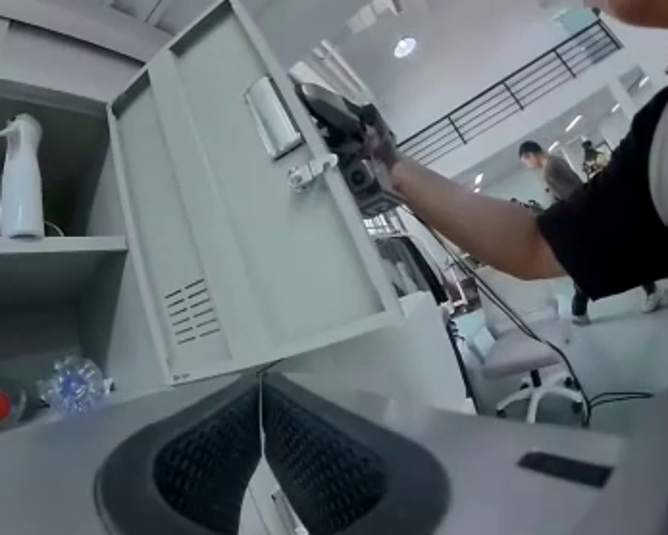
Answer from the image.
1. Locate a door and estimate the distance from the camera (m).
(x=226, y=214), 0.28m
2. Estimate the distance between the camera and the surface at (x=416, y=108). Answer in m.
6.42
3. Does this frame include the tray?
no
